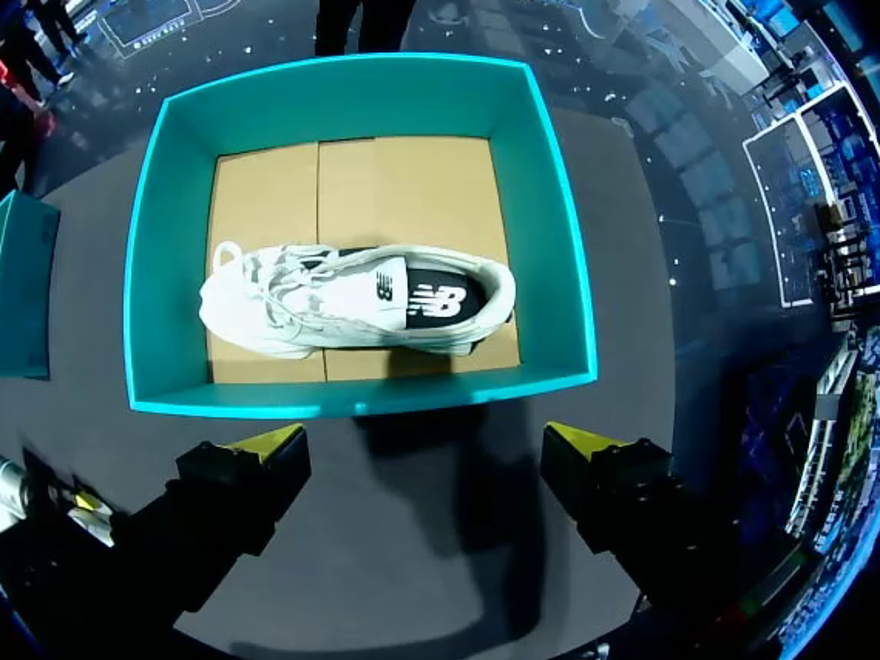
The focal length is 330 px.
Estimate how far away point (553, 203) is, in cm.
25.0
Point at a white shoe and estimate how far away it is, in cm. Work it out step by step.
Location: (357, 300)
Opposite edges: (357, 348), (358, 249)
Size in pixels = √((358 - 357)² + (348 - 249)²) = 99 px
Real size ≈ 7.5 cm
Distance = focal length · real size / size in pixels = 330 · 7.5 / 99 = 25.0 cm
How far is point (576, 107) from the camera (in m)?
1.193
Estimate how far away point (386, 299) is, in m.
0.238
